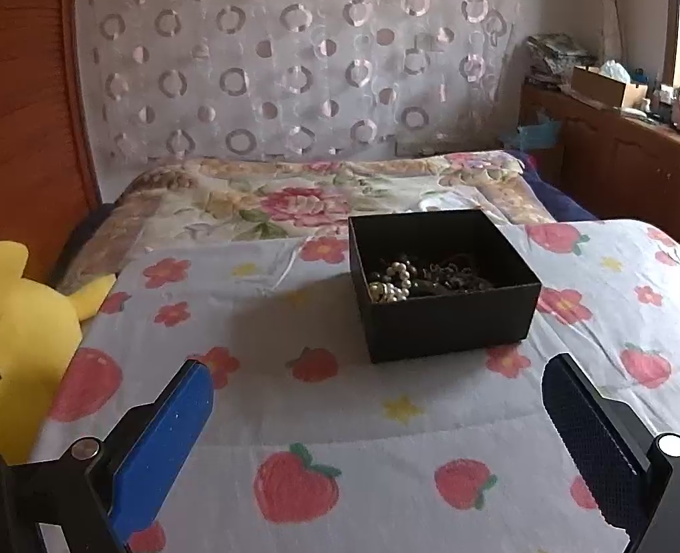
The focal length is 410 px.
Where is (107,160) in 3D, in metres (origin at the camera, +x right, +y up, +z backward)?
(-1.289, 0.600, -1.935)

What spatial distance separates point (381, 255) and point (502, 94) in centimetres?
209.4

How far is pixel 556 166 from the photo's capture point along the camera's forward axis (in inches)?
69.97

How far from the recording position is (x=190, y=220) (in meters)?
1.047

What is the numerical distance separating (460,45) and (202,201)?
5.187 feet

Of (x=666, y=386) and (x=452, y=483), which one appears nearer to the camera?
(x=452, y=483)

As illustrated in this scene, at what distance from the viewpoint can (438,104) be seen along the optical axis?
2012 millimetres

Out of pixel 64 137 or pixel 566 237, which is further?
pixel 64 137

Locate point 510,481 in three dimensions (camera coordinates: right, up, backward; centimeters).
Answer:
(9.6, -12.2, -20.4)

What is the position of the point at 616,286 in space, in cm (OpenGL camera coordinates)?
(27.7, -1.5, -34.8)

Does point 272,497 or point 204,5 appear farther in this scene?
point 204,5

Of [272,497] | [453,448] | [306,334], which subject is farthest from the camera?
[306,334]

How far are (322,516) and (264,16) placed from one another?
2.057 m

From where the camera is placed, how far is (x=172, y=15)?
1599mm

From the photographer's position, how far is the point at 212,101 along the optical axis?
1878 mm

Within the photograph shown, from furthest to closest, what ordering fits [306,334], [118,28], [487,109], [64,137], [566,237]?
1. [487,109]
2. [118,28]
3. [64,137]
4. [566,237]
5. [306,334]

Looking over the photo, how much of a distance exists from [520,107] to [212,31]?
5.680 feet

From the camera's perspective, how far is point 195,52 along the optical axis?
1726 millimetres

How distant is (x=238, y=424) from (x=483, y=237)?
26.3cm

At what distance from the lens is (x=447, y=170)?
53.03 inches

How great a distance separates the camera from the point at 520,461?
214 mm

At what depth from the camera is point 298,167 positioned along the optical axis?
141.0 cm

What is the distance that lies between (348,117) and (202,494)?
6.743ft
